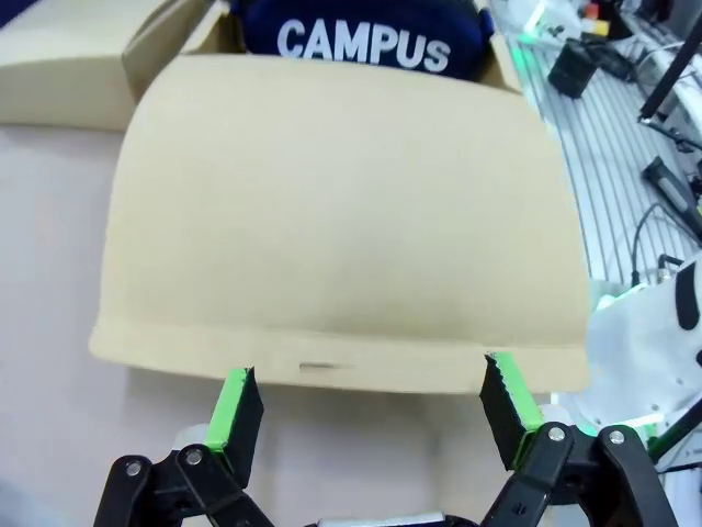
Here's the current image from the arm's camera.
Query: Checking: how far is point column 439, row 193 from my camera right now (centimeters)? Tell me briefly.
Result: About 19.2 centimetres from the camera.
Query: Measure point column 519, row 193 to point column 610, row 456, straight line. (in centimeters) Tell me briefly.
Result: 14.9 centimetres
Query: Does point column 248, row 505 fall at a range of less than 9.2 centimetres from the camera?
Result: Yep.
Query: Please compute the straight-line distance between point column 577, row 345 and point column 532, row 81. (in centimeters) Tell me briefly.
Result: Straight line: 66.4 centimetres.
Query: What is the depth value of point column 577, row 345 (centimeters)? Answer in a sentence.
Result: The depth is 18.0 centimetres.
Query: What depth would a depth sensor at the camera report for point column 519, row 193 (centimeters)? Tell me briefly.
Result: Roughly 19.4 centimetres from the viewpoint.
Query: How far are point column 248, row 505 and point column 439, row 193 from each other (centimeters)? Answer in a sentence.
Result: They're about 16.2 centimetres apart.
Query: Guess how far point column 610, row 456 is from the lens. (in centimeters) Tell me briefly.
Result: Approximately 7.4 centimetres.
